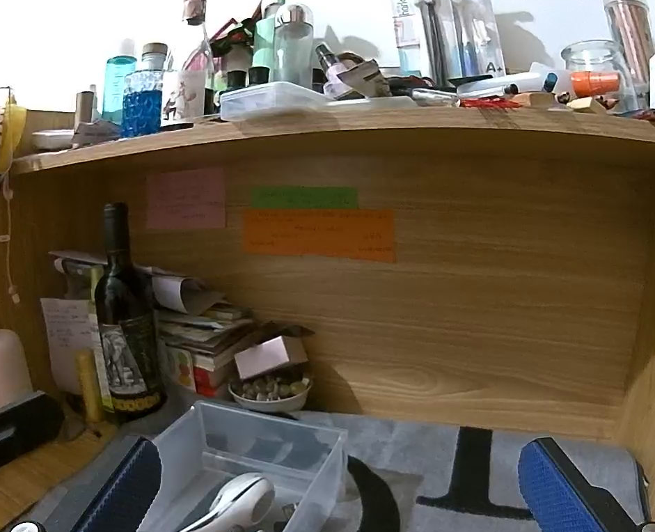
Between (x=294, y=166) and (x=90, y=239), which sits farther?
(x=90, y=239)

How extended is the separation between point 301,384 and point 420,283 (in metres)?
0.20

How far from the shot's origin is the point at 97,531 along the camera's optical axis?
67mm

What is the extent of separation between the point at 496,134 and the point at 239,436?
360 millimetres

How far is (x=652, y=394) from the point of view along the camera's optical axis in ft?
1.16

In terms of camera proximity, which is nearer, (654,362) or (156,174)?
(654,362)

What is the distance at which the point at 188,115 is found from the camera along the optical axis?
0.38 meters

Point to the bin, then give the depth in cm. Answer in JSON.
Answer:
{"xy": [307, 517], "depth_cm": 28.8}

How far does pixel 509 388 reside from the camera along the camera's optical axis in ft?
1.64

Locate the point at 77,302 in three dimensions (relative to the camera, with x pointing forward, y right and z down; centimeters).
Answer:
(51.7, -34.2, 4.0)

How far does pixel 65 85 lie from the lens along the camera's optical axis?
69.8cm

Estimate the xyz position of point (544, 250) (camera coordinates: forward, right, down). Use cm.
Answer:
(46.2, 25.4, -2.5)

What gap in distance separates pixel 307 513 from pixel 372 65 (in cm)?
32.8

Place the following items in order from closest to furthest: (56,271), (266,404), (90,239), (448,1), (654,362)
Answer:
1. (654,362)
2. (448,1)
3. (266,404)
4. (56,271)
5. (90,239)

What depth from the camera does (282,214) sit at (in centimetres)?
56.9

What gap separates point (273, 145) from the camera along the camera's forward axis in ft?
1.30

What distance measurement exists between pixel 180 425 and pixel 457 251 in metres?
0.36

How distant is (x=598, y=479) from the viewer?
343 mm
